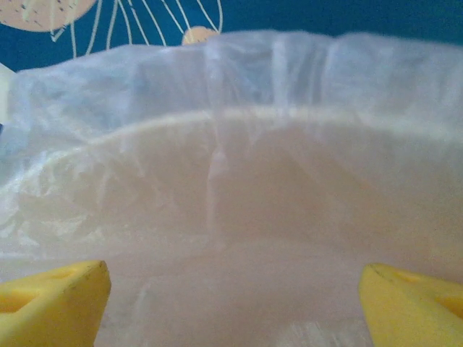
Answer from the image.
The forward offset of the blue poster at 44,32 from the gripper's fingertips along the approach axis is 0.180 m.
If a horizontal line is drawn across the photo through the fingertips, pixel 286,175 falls above it.
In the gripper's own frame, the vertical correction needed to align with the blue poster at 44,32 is 0.072 m up.
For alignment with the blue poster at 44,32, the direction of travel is left.
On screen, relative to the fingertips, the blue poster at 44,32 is higher.
